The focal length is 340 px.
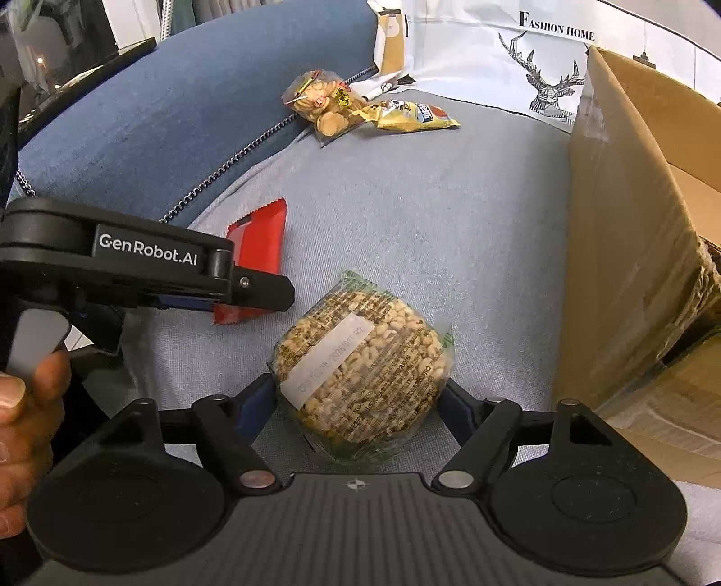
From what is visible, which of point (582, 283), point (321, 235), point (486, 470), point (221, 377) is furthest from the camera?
point (321, 235)

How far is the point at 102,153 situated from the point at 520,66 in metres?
0.553

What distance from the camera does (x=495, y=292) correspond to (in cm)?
20.5

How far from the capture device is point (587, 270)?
0.155m

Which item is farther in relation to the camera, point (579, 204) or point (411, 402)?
point (579, 204)

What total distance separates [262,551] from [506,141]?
0.385m

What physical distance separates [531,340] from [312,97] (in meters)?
0.305

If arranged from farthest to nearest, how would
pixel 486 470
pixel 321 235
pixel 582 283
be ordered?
pixel 321 235 → pixel 582 283 → pixel 486 470

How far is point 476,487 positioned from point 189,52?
33.8 centimetres

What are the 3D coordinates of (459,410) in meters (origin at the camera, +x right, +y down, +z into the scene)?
(0.035, 0.037, 0.108)

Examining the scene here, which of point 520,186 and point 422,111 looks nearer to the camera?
point 520,186

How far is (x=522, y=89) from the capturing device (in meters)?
0.390

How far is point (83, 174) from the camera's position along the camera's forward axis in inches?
6.15

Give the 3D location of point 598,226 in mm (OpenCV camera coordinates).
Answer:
(134, -42, 148)

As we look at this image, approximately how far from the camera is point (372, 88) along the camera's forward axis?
416mm

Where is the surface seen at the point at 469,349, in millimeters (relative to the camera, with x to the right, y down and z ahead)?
(64, 26, 185)

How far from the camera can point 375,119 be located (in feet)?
0.974

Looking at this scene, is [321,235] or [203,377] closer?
[203,377]

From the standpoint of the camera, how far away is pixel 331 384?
12.3 cm

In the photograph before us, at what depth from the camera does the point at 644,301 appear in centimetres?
8.2

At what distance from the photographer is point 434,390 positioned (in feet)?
0.408

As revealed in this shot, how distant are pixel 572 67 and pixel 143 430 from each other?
0.613 meters

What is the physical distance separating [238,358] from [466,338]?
0.451 ft
